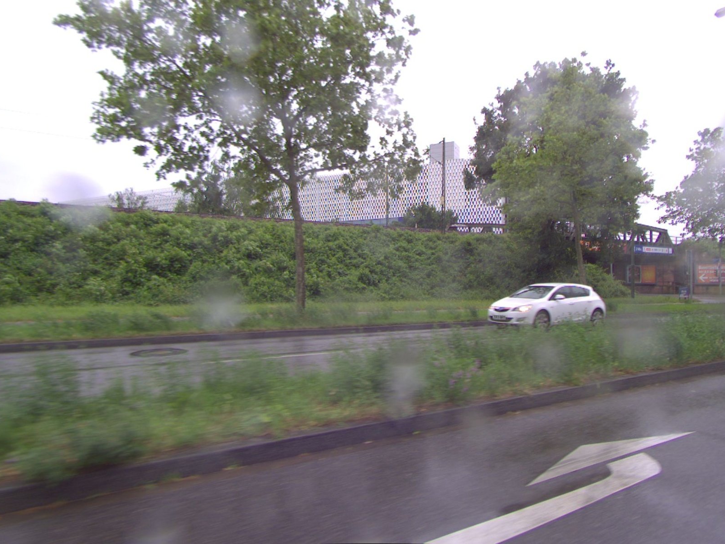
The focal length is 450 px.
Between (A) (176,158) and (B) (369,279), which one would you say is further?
(B) (369,279)

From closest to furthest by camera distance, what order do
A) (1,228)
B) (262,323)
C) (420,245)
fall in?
(262,323), (1,228), (420,245)

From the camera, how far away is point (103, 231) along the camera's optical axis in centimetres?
2523

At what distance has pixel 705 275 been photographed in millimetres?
58207

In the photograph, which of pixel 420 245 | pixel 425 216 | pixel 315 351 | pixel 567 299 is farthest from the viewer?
pixel 425 216

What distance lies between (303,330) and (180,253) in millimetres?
16038

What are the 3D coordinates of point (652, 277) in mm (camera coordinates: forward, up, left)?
(61077, -720, -40643)

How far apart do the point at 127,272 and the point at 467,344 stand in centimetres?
2174

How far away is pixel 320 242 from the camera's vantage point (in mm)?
31166

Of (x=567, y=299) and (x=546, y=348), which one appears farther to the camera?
(x=567, y=299)

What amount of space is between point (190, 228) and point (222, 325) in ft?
61.7

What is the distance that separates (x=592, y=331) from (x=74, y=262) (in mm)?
24797

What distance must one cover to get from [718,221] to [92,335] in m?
38.9

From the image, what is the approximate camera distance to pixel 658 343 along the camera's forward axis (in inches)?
289

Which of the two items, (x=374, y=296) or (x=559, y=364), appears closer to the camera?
(x=559, y=364)

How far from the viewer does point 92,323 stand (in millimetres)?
10466

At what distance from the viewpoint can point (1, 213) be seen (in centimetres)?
2428

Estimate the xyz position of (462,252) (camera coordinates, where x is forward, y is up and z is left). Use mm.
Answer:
(37428, 1567, -8515)

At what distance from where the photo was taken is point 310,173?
16.8 metres

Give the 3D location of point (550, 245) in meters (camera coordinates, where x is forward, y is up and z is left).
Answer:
(33.18, 1.95, -14.21)

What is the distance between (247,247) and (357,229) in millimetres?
11068

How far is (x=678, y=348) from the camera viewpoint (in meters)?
7.06

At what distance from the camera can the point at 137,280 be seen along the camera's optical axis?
77.3 feet
